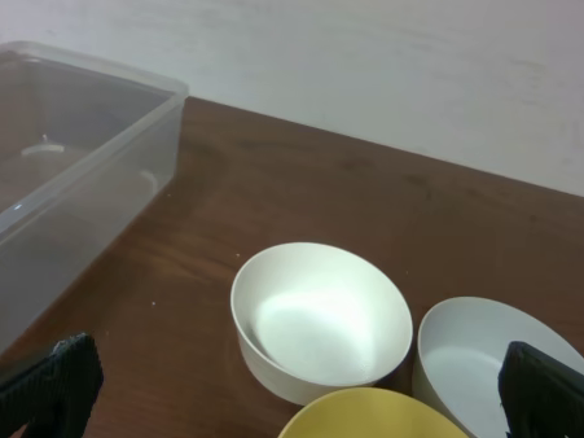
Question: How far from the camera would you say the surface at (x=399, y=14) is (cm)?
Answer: ~51.4 centimeters

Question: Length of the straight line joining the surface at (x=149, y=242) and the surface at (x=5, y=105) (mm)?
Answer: ~198 millimeters

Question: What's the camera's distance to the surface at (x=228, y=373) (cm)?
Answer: ~27.3 centimeters

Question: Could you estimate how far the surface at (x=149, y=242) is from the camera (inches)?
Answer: ~14.1 inches

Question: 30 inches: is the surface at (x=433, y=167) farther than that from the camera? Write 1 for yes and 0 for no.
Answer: 0

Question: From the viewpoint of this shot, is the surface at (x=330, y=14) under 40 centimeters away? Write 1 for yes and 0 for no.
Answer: 0

